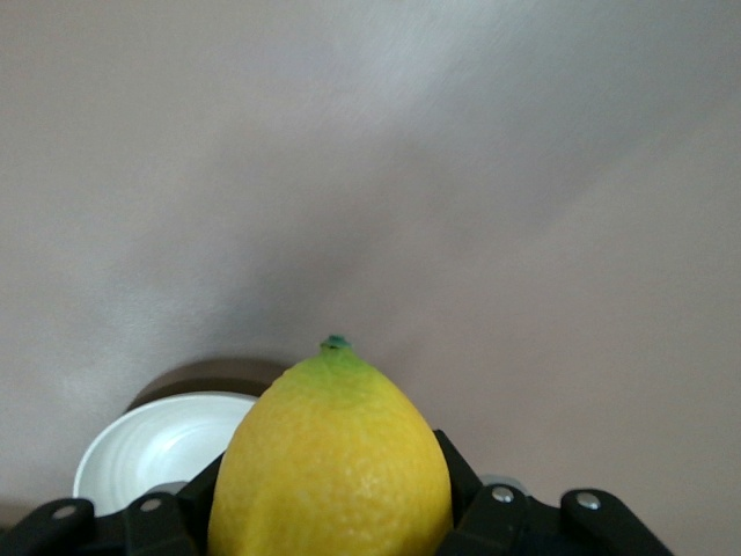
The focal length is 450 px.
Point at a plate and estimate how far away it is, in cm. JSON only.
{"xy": [163, 443], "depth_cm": 28.3}
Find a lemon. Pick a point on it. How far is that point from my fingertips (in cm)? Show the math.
Where the fingertips would meet: at (343, 443), depth ≈ 16.4 cm
Lemon: at (332, 469), depth ≈ 11.0 cm
Forward = object depth − fingertip depth = 11.0 − 16.4 = -5.4 cm
Right of the fingertips ≈ 0.1 cm
Down from the fingertips ≈ -1.3 cm
Straight-line distance = √(forward² + right² + down²) = √((-5.4)² + 0.1² + (-1.3)²) = 5.6 cm
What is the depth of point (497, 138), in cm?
24.0
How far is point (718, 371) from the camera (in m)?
0.289
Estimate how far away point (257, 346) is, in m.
0.277
